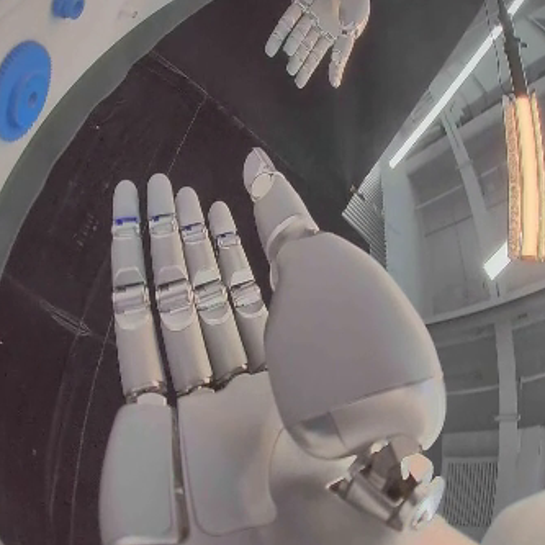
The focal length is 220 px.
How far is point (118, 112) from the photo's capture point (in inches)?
21.11

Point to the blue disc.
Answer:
(20,90)

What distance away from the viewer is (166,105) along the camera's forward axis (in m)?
0.64

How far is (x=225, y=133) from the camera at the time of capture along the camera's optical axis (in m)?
0.76

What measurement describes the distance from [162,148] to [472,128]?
3.49 metres

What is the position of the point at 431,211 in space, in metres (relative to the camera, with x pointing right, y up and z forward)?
(2.096, 0.596, 2.389)

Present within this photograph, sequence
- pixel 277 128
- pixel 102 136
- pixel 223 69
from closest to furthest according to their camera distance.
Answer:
pixel 102 136 < pixel 223 69 < pixel 277 128

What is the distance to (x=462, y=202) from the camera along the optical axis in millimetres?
2042

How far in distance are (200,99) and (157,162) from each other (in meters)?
0.26

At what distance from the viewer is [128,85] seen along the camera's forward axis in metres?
0.53

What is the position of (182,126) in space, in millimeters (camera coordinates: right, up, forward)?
(-341, 418, 702)

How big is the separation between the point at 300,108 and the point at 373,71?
1.570 feet

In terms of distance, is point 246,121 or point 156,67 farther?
point 246,121

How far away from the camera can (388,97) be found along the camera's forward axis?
3.216 ft

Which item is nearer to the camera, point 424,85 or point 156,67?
point 156,67

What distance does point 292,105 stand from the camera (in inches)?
34.12

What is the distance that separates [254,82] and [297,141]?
0.29 metres

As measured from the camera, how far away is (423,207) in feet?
8.11
